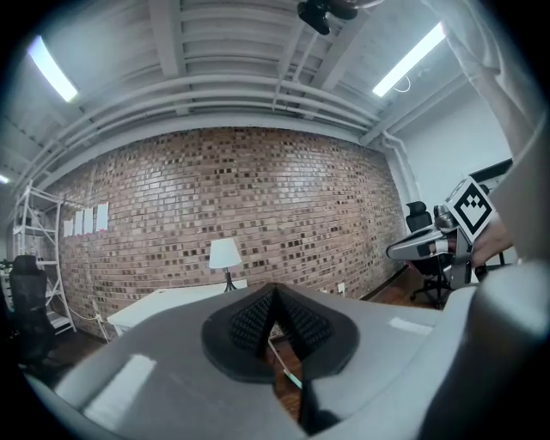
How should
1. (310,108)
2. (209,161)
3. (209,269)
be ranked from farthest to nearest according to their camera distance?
(310,108) > (209,161) > (209,269)

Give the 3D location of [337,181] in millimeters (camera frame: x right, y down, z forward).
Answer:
(809, -493, 1531)

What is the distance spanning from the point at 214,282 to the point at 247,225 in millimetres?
574

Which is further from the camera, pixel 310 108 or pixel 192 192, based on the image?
pixel 310 108

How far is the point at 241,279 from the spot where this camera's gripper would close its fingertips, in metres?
1.092

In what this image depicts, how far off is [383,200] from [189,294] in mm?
2790

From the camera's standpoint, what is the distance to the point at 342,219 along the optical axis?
1449mm

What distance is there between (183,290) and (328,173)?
1.945m

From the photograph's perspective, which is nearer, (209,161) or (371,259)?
(209,161)

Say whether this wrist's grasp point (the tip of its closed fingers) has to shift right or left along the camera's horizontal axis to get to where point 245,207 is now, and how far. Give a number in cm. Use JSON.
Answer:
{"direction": "left", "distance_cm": 27.2}

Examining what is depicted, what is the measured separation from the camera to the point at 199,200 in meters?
1.070

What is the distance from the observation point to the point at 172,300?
0.648 metres

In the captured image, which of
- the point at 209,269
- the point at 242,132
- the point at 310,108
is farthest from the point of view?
the point at 310,108

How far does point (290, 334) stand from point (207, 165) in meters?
1.400

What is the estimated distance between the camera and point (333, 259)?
1.324 metres

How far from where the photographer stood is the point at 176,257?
939 millimetres

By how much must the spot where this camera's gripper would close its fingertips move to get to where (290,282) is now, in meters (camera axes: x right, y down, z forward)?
(0.143, 0.539, 1.049)

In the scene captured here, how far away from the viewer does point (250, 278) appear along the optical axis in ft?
3.529

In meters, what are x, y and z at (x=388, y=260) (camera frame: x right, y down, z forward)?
(1.787, 0.640, 1.602)

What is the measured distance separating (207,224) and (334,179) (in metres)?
1.537

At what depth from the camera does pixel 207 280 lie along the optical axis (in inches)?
38.47

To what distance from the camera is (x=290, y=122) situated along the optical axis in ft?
4.960

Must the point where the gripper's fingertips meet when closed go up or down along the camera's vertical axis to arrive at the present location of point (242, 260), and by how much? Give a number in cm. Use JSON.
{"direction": "down", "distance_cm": 30.2}

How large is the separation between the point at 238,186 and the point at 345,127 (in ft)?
7.201

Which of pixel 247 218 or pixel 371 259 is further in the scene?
pixel 371 259

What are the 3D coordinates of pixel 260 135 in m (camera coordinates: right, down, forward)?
(-0.156, -0.996, 1.357)

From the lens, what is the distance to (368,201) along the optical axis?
5.416ft
